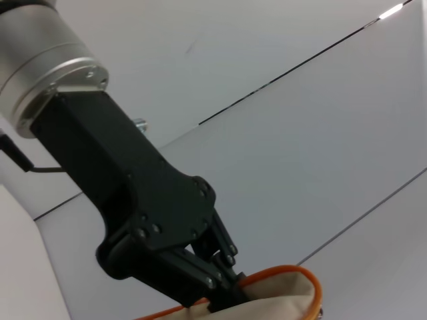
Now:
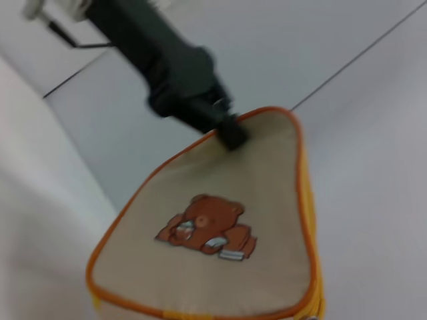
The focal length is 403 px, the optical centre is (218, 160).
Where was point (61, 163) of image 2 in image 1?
[24, 303]
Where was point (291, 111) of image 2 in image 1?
[308, 257]
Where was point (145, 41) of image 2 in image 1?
[109, 165]
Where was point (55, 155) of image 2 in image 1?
[18, 293]
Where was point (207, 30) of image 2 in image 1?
[218, 161]
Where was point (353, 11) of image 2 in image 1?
[376, 152]
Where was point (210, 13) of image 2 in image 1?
[223, 145]
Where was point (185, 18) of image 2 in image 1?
[197, 148]
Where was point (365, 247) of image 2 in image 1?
out of view
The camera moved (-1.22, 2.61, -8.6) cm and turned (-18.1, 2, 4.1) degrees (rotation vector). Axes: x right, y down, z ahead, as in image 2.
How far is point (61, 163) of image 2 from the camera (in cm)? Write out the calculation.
Match in image 1: (24, 303)
Lens distortion: small
Without the rotation = (24, 303) rotated by (18.1, -2, -4.1) degrees = (25, 184)
Shift in x = 25 - 61 = -36 px
Pixels from centre = 25 - 218 = -193 px
Depth = (focal length * move right - pixels from centre * move ahead) / shift = (403 * (-1.22) - (-193) * (-8.6)) / (-36) = (-491.66 - 1659.8) / (-36) = -2151.46 / (-36) = 59.8 cm
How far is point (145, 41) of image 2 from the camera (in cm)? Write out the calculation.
Match in image 1: (109, 165)
Lens distortion: small
Without the rotation = (109, 165) rotated by (18.1, -2, -4.1) degrees = (84, 42)
Shift in x = 84 - 145 = -61 px
Pixels from centre = 84 - 218 = -134 px
Depth = (focal length * move right - pixels from centre * move ahead) / shift = (403 * (-1.22) - (-134) * (-8.6)) / (-61) = (-491.66 - 1152.4) / (-61) = -1644.06 / (-61) = 27.0 cm
